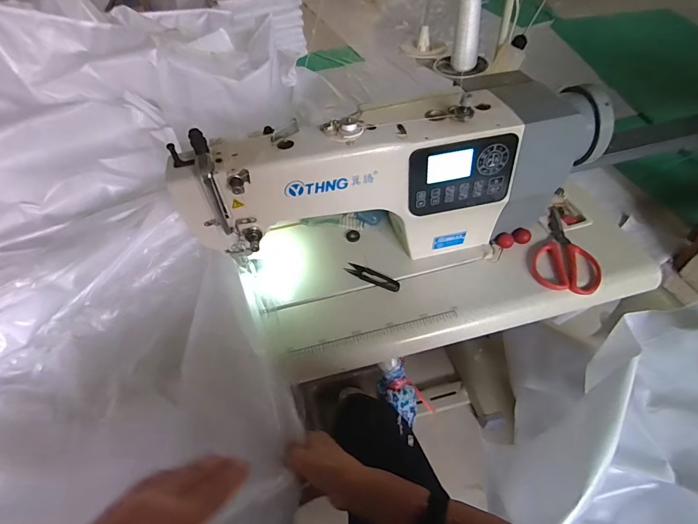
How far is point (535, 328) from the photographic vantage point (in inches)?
35.35

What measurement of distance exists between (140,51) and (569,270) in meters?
1.005

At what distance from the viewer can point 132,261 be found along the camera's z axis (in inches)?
23.29

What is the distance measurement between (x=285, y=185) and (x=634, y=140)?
1.525 meters

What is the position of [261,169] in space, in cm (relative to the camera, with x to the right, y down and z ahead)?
(-10.6, -11.1, 46.2)

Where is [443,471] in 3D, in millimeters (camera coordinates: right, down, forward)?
(289, 638, 1161)

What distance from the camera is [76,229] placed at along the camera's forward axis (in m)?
0.567

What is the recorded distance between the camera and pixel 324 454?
0.461m

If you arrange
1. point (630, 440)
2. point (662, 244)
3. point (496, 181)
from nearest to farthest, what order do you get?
1. point (496, 181)
2. point (630, 440)
3. point (662, 244)

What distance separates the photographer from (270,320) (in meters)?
0.586

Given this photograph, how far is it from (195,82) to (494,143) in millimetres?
768

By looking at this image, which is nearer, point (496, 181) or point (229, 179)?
point (229, 179)

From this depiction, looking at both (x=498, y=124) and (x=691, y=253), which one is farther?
(x=691, y=253)

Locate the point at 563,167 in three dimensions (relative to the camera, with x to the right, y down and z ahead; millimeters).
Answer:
(327, -144, 582)

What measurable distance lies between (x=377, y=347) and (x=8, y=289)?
0.502 meters

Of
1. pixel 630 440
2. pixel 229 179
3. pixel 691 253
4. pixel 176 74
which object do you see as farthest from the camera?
pixel 691 253

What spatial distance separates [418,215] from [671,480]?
53.0 cm

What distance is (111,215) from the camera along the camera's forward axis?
58.5 centimetres

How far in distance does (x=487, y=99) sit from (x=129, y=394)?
0.631 meters

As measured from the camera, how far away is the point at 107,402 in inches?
19.53

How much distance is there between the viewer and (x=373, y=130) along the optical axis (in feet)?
1.625

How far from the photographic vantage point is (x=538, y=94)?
1.910ft

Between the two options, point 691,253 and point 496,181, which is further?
point 691,253
